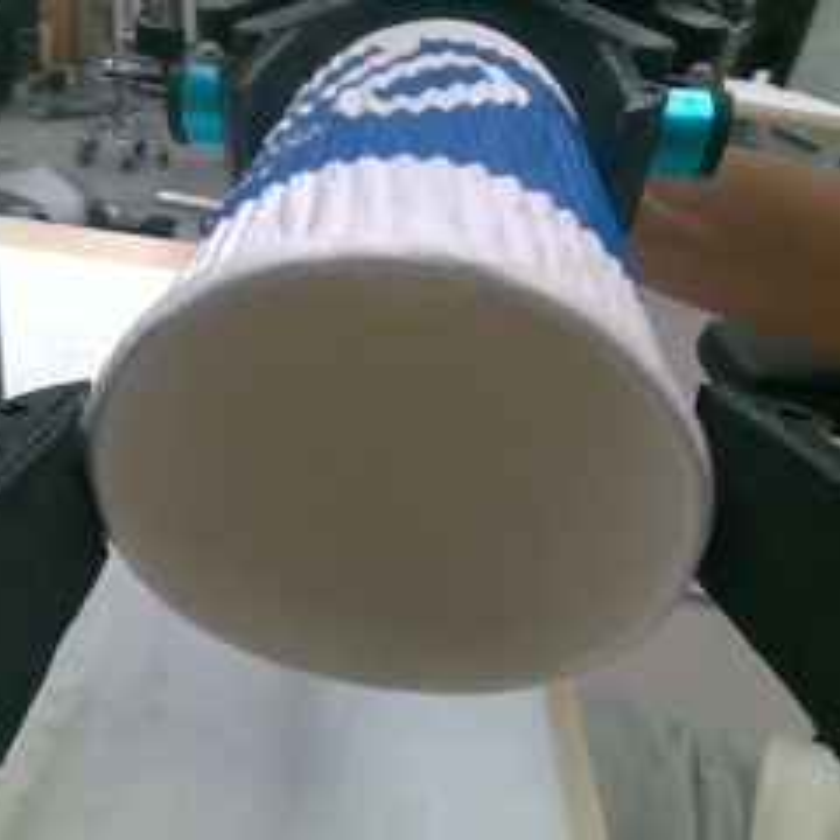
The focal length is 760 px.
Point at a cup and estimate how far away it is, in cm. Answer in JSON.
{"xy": [404, 474], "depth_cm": 8.2}
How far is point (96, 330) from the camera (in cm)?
43.0
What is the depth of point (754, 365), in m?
0.354
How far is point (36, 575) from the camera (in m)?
0.082
